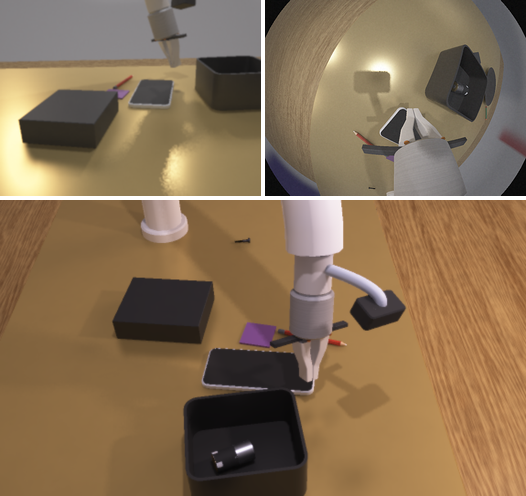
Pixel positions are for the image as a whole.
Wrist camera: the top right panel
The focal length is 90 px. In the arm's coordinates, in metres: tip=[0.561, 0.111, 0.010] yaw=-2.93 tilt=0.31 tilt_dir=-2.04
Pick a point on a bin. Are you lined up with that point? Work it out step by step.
Bin: pixel (464, 76)
Where the gripper would land: (404, 105)
Error right in the picture ~ 0.178 m
Error up in the picture ~ 0.070 m
Picture right, in the arm's axes = (cos(yaw), sin(yaw)) = (cos(-2.93), sin(-2.93)) = (-0.978, -0.210)
Picture up, in the arm's axes = (-sin(yaw), cos(yaw)) = (0.210, -0.978)
Move = error right * picture right + error up * picture up = 0.178 * (-0.978, -0.210) + 0.070 * (0.210, -0.978) = (-0.159, -0.106) m
Target = tip + move = (0.561, 0.111) + (-0.159, -0.106) = (0.402, 0.005) m
Length of the move = sqrt((-0.159)**2 + (-0.106)**2) = 0.191 m
Lined up (within 0.02 m)? 0.191 >= 0.02, so no
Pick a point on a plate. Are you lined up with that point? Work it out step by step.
Plate: pixel (490, 86)
Where the gripper would land: (404, 105)
Error right in the picture ~ 0.440 m
Error up in the picture ~ 0.052 m
Picture right, in the arm's axes = (cos(yaw), sin(yaw)) = (cos(-2.93), sin(-2.93)) = (-0.978, -0.210)
Picture up, in the arm's axes = (-sin(yaw), cos(yaw)) = (0.210, -0.978)
Move = error right * picture right + error up * picture up = 0.440 * (-0.978, -0.210) + 0.052 * (0.210, -0.978) = (-0.419, -0.143) m
Target = tip + move = (0.561, 0.111) + (-0.419, -0.143) = (0.142, -0.032) m
Length of the move = sqrt((-0.419)**2 + (-0.143)**2) = 0.443 m
Lined up (within 0.02 m)? 0.443 >= 0.02, so no
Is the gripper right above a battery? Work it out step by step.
Battery: pixel (460, 88)
Where the gripper would land: (404, 105)
Error right in the picture ~ 0.125 m
Error up in the picture ~ 0.039 m
Picture right, in the arm's axes = (cos(yaw), sin(yaw)) = (cos(-2.93), sin(-2.93)) = (-0.978, -0.210)
Picture up, in the arm's axes = (-sin(yaw), cos(yaw)) = (0.210, -0.978)
Move = error right * picture right + error up * picture up = 0.125 * (-0.978, -0.210) + 0.039 * (0.210, -0.978) = (-0.114, -0.064) m
Target = tip + move = (0.561, 0.111) + (-0.114, -0.064) = (0.447, 0.047) m
Length of the move = sqrt((-0.114)**2 + (-0.064)**2) = 0.131 m
Lined up (within 0.02 m)? 0.131 >= 0.02, so no
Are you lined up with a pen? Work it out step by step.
Pen: pixel (486, 112)
Where the gripper would land: (404, 105)
Error right in the picture ~ 0.439 m
Error up in the picture ~ -0.078 m
Picture right, in the arm's axes = (cos(yaw), sin(yaw)) = (cos(-2.93), sin(-2.93)) = (-0.978, -0.210)
Picture up, in the arm's axes = (-sin(yaw), cos(yaw)) = (0.210, -0.978)
Move = error right * picture right + error up * picture up = 0.439 * (-0.978, -0.210) + (-0.078) * (0.210, -0.978) = (-0.446, -0.016) m
Target = tip + move = (0.561, 0.111) + (-0.446, -0.016) = (0.115, 0.095) m
Length of the move = sqrt((-0.446)**2 + (-0.016)**2) = 0.446 m
Lined up (within 0.02 m)? 0.446 >= 0.02, so no
